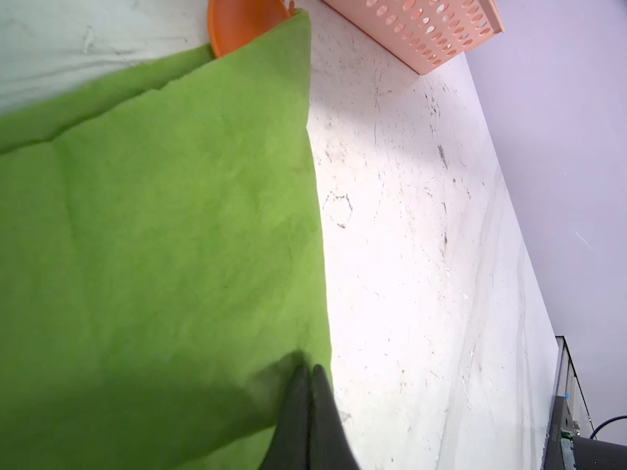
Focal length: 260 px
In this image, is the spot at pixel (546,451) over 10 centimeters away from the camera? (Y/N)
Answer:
Y
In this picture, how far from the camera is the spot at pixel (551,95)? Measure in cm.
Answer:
53.6 centimeters
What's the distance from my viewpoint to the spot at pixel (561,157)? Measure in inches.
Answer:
20.9 inches
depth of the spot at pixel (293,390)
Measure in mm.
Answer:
80 millimeters
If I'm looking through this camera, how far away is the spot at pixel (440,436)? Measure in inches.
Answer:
6.5 inches
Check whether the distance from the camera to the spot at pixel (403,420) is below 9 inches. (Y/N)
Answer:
Y
